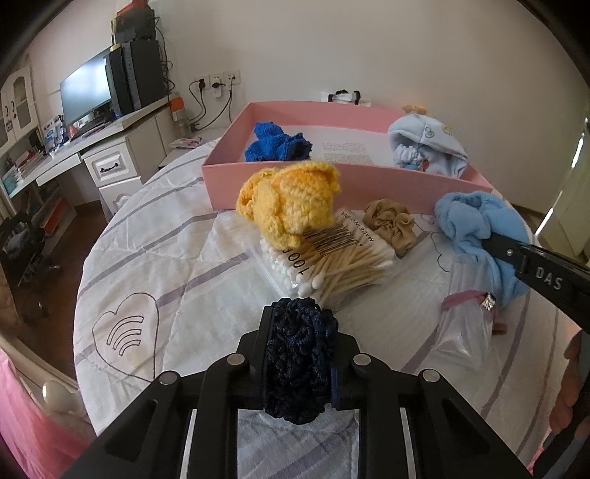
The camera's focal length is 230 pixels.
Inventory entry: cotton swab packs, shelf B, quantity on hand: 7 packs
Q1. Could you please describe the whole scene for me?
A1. A black gripper holds a dark navy bundle above a white quilted cover with stripes and a heart design. Nearby are a yellow crocheted item, a bag of cotton swabs, a tan scrunchie and a pink box with blue fabric items in or on it. A desk with a monitor stands in the background on the left.

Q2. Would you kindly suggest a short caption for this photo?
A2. Gripper sorting soft items near a pink box

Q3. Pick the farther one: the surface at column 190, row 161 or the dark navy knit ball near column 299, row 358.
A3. The surface at column 190, row 161 is further away.

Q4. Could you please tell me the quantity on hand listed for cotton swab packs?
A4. The quantity on hand is listed as 7 packs.

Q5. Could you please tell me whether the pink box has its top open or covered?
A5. The pink box is open at the top.

